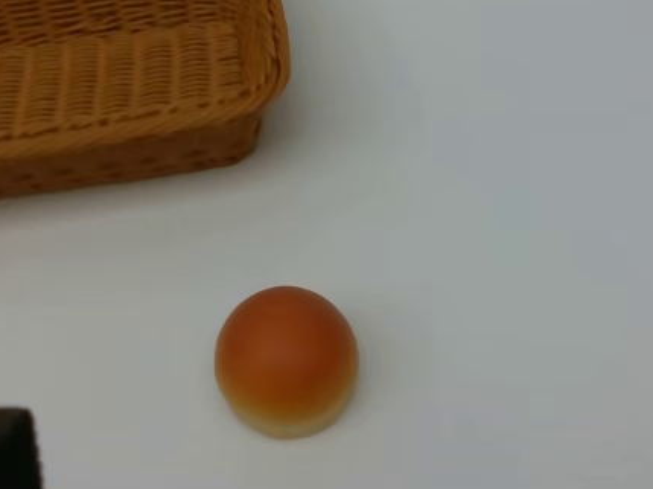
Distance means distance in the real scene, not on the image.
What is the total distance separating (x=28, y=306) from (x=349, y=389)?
190 millimetres

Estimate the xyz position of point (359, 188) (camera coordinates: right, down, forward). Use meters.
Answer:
(0.019, -0.033, 0.531)

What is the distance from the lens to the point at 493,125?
1.816ft

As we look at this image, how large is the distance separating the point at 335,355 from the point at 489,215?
0.14m

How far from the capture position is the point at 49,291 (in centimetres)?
50.5

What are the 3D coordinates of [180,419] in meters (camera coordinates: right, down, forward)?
(-0.070, 0.084, 0.444)

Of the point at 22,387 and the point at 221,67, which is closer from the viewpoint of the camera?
the point at 22,387

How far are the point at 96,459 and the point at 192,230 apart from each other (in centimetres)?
14.3

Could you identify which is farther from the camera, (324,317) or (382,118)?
(382,118)

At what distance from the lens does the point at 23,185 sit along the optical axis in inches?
21.20

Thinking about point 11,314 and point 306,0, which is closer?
point 11,314

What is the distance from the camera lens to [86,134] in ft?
1.59

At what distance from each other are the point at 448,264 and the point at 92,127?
0.663 ft

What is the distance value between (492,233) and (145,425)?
0.678 ft

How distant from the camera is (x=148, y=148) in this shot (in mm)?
520

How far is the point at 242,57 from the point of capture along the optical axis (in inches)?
23.52

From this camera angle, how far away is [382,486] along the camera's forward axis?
16.17 inches

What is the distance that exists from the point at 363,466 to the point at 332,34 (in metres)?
0.33

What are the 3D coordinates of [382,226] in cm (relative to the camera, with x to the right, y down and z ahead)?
(3.1, -1.0, 51.0)

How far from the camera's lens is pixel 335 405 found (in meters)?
0.42

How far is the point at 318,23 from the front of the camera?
64.0cm
